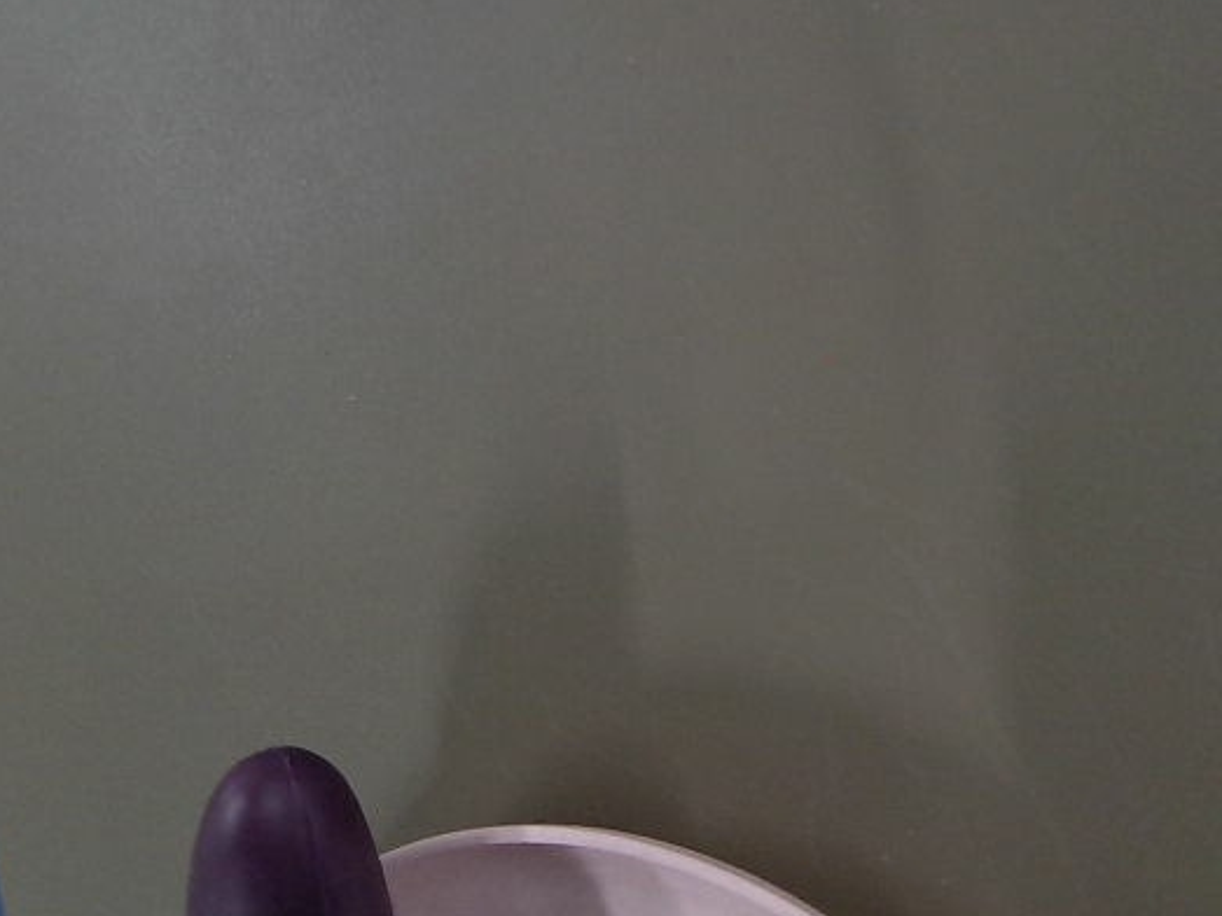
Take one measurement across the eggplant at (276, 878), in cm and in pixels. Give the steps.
Physical span ≈ 3.6 cm
Opposite edges: (190, 878), (384, 878)
Apparent span = 384 - 190 = 194 px
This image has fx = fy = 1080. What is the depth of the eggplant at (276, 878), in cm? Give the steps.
Distance from the camera = focal length × physical span / apparent span = 1080 × 3.6 / 194 = 20.0 cm
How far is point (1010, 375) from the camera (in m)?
0.20
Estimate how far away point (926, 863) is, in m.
0.22
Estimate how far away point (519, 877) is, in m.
0.24
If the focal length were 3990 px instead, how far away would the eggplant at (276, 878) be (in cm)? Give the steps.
Distance from the camera = focal length × physical span / apparent span = 3990 × 3.6 / 194 = 74.0 cm
